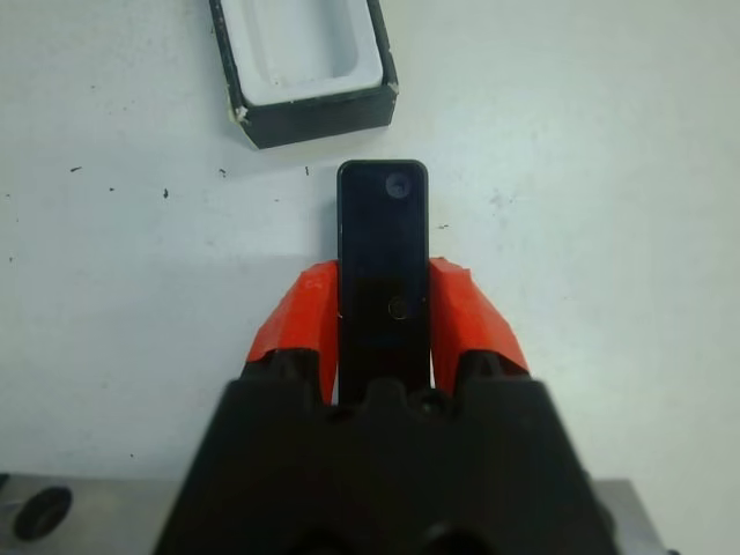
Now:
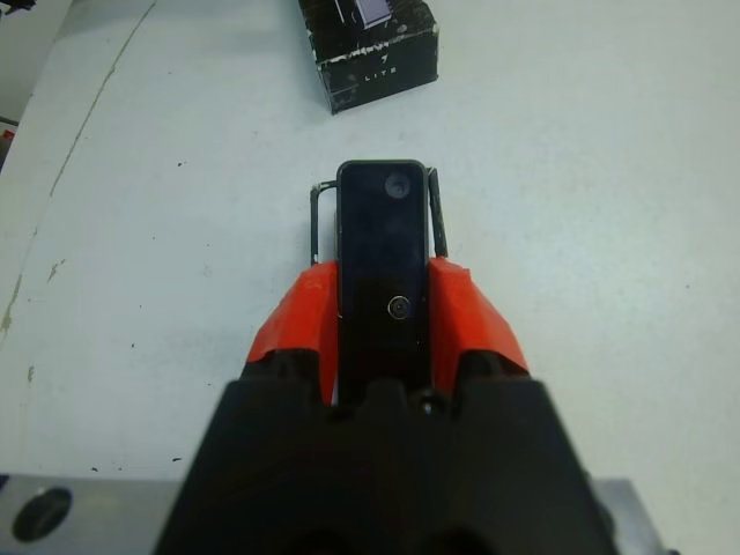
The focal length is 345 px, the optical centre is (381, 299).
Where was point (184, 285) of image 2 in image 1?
out of view
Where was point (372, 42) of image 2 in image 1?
out of view
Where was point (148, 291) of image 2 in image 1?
out of view
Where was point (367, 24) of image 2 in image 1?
out of view
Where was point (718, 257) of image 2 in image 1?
out of view
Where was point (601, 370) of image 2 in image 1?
[506, 29]
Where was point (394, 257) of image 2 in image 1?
moved
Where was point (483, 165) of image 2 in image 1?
out of view
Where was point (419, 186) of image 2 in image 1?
moved
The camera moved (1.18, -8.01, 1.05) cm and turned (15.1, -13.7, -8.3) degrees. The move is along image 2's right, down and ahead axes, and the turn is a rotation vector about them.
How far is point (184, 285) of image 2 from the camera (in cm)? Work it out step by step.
Match in image 1: out of view, so can't triangulate
Depth by eye ≈ 15.0 cm
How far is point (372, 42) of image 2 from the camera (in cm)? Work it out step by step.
Match in image 1: out of view, so can't triangulate
Depth by eye ≈ 14.4 cm
